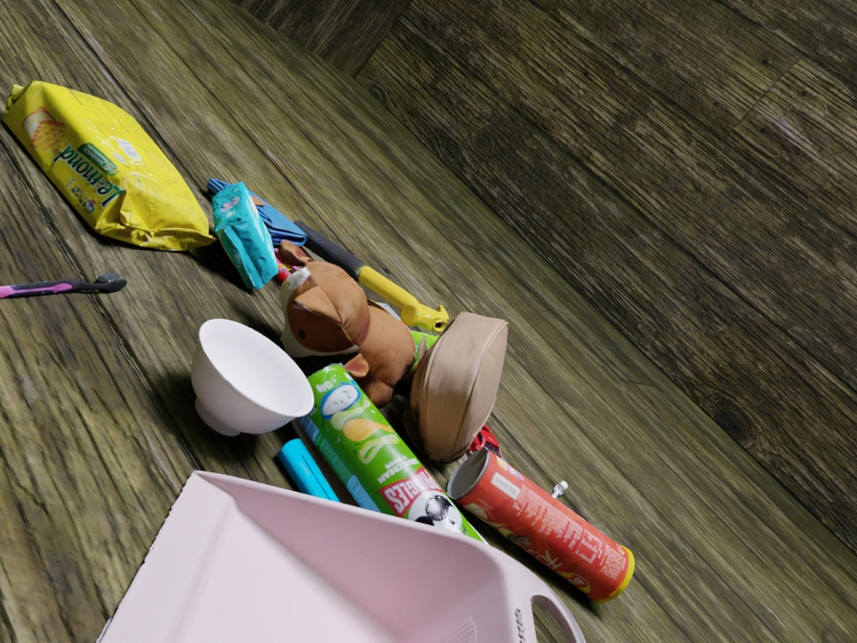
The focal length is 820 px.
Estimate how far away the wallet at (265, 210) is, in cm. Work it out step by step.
Edges: (209, 178), (299, 245)
True span across the line of sight ~ 16.0 cm
Span in pixels = sqrt((299 - 209)**2 + (245 - 178)**2) = 112 px
Distance from the camera = focal length * true span / span in pixels = 820 * 16.0 / 112 = 117.1 cm
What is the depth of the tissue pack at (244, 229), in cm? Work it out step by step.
Edges: (222, 190), (265, 283)
True span across the line of sight ~ 12.7 cm
Span in pixels = sqrt((265 - 222)**2 + (283 - 190)**2) = 102 px
Distance from the camera = focal length * true span / span in pixels = 820 * 12.7 / 102 = 102.1 cm
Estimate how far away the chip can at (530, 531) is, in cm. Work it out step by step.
Edges: (458, 468), (626, 587)
True span across the line of sight ~ 22.9 cm
Span in pixels = sqrt((626 - 458)**2 + (587 - 468)**2) = 206 px
Distance from the camera = focal length * true span / span in pixels = 820 * 22.9 / 206 = 91.2 cm
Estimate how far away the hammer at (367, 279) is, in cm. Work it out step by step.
Edges: (294, 222), (449, 317)
True span across the line of sight ~ 26.0 cm
Span in pixels = sqrt((449 - 294)**2 + (317 - 222)**2) = 182 px
Distance from the camera = focal length * true span / span in pixels = 820 * 26.0 / 182 = 117.1 cm
